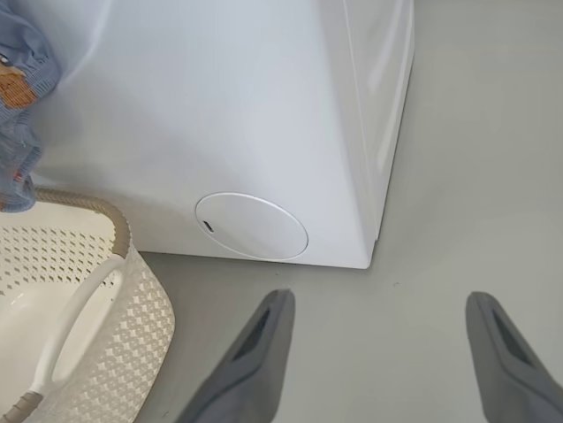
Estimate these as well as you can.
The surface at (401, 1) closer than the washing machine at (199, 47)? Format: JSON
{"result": false}
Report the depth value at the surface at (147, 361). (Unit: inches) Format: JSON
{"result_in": 16.0}
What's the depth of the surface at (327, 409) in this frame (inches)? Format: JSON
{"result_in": 14.3}
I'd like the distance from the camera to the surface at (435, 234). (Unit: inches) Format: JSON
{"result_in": 17.5}
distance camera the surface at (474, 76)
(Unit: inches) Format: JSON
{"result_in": 23.5}
